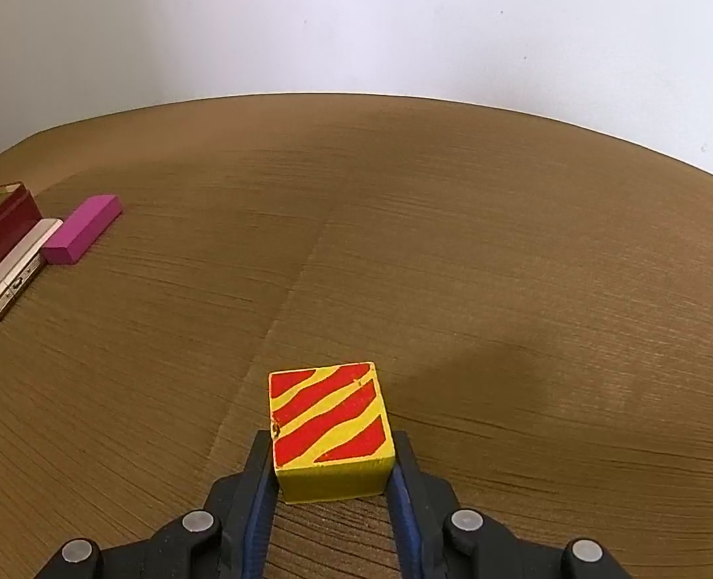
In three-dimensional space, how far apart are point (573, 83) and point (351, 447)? 45.1 centimeters
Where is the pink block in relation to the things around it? The pink block is on the brown surface, next to the cream-coloured item at the left.
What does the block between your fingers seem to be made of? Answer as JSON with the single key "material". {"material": "painted wood"}
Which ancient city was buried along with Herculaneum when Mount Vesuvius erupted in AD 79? Pompeii
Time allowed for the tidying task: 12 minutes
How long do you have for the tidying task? I have 12 minutes for the tidying task.
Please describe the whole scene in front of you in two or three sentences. A yellow block with wavy red stripes on top sits between my two dark gripper fingers, over a brown surface with a curved far edge. At the left are a pink block, a cream-coloured item with a dark pattern on its side, and a dark red item cut off by the edge of the view. Behind the surface is a plain pale background.
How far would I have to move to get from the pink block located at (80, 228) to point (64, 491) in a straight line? 18.6 centimeters
